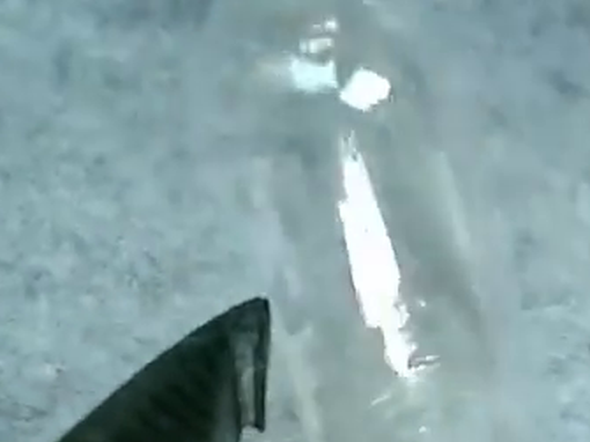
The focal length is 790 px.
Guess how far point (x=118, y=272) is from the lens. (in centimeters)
17
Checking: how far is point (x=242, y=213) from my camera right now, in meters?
0.16
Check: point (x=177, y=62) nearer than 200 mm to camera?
yes
